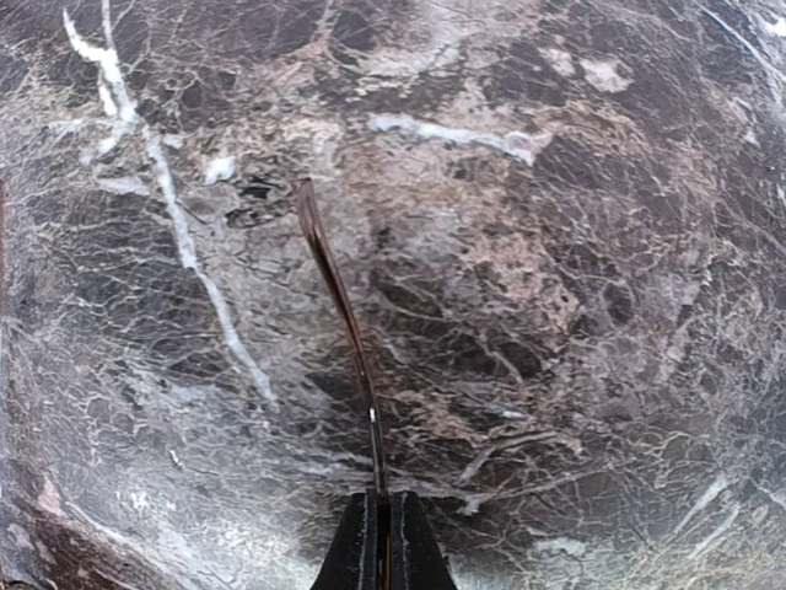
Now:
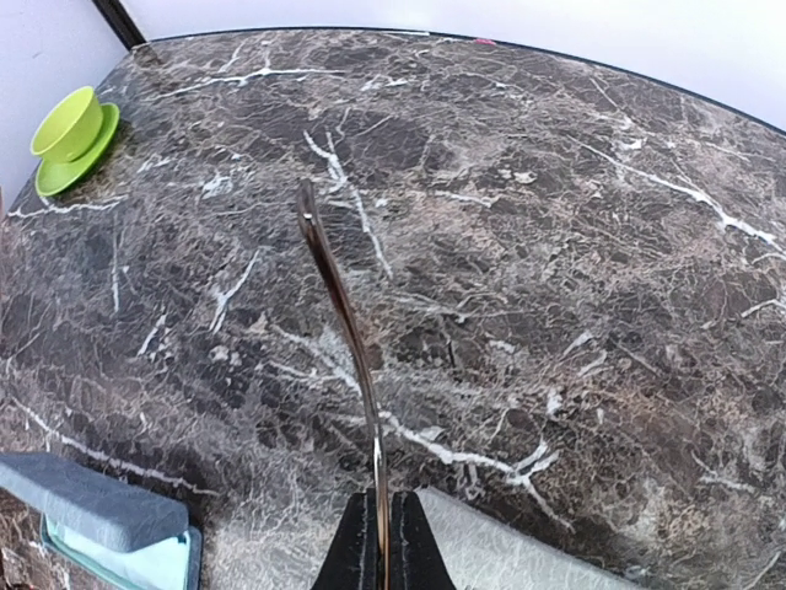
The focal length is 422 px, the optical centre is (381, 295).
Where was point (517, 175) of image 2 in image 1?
[588, 67]
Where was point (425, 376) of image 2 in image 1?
out of view
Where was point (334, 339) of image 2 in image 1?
[186, 549]
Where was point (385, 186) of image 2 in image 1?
[226, 115]
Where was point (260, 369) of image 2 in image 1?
[85, 577]
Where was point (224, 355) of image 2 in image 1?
[27, 540]
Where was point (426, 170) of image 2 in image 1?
[338, 53]
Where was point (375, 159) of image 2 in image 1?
[200, 40]
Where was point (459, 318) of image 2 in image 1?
[468, 506]
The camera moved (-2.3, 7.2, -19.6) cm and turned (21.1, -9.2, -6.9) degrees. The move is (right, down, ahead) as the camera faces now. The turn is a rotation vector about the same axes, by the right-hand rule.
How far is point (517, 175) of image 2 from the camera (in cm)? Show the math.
Same point in image 1: (588, 67)
Lens distortion: too large to triangulate
Estimated depth ≈ 29.7 cm
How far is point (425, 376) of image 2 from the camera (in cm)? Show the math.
Same point in image 1: out of view, so can't triangulate
Estimated depth ≈ 25.1 cm
